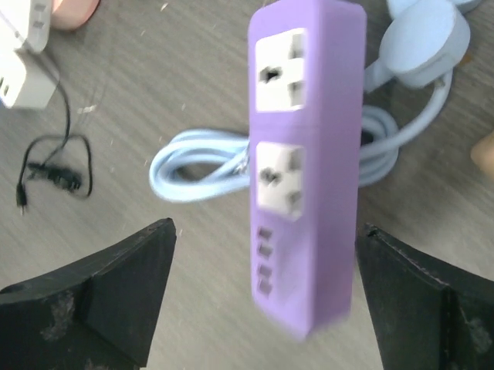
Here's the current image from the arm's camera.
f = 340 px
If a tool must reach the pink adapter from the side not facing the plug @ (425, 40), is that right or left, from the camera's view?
left

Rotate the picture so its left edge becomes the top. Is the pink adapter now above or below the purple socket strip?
above

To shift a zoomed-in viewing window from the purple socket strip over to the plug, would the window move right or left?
right

